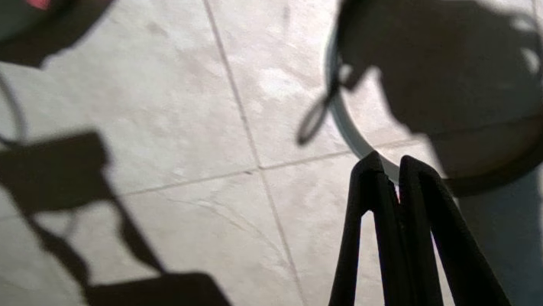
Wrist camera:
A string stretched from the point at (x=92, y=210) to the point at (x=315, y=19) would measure 0.349 m.
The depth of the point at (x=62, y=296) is 0.687 m.
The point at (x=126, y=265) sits 0.645 m from the camera.
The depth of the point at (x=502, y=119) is 0.475 m.
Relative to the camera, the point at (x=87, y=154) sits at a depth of 0.597 m.
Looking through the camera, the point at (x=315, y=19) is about 0.484 m away.
